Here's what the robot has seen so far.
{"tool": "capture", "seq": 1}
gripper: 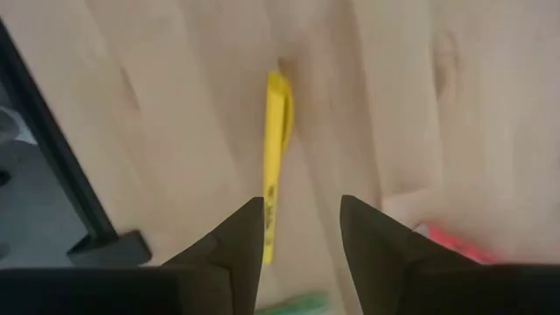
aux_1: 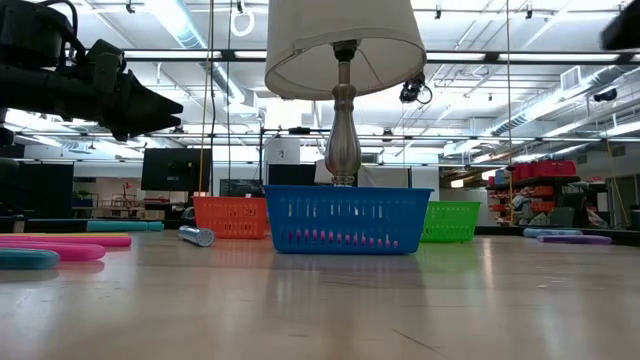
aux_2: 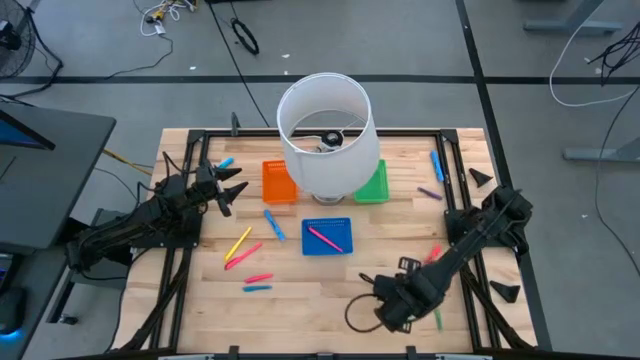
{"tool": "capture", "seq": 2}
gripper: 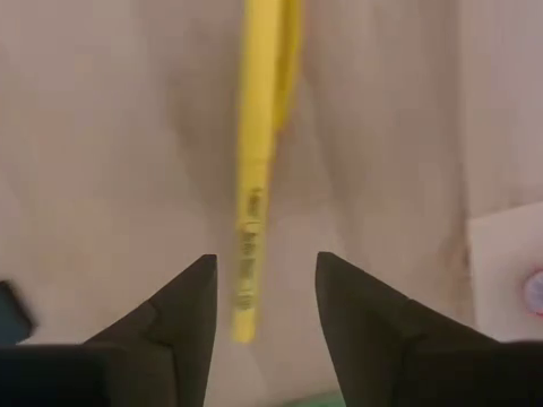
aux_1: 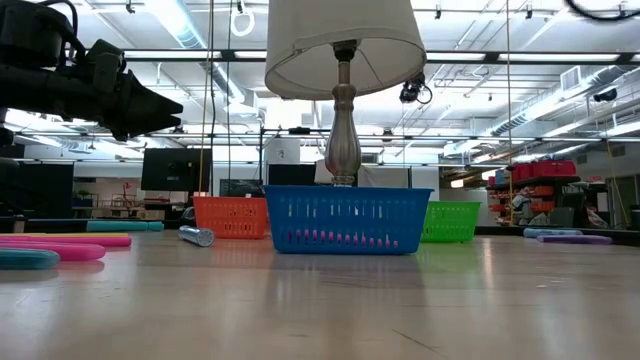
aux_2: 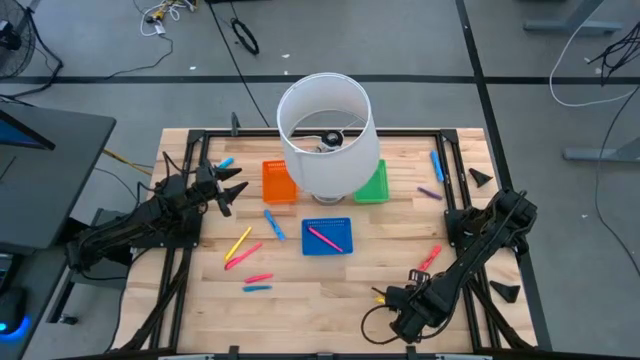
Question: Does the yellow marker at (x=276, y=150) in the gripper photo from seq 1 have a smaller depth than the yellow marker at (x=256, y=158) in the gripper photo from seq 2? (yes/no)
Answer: No.

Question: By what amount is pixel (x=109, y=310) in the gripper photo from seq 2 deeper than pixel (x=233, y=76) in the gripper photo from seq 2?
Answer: About 2.6 centimetres.

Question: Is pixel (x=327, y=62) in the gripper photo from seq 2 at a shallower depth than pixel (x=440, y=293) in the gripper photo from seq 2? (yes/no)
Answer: Yes.

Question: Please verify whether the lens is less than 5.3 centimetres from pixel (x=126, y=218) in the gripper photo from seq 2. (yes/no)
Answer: No.

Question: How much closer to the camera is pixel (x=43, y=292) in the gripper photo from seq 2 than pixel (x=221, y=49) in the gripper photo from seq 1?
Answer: 3.1 centimetres.

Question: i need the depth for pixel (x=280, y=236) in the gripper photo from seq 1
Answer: About 21.3 centimetres.

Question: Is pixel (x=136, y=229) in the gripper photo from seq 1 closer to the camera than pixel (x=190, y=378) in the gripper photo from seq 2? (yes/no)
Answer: No.

